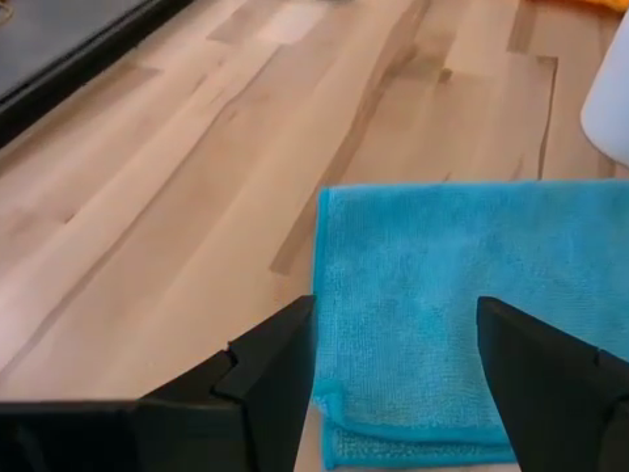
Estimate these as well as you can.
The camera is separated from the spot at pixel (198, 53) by 15.3 in.
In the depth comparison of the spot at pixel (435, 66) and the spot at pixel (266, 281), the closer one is the spot at pixel (266, 281).
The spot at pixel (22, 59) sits 87.3 in from the camera.
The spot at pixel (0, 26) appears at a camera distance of 96.8 in.
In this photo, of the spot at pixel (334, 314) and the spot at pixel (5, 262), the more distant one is the spot at pixel (5, 262).
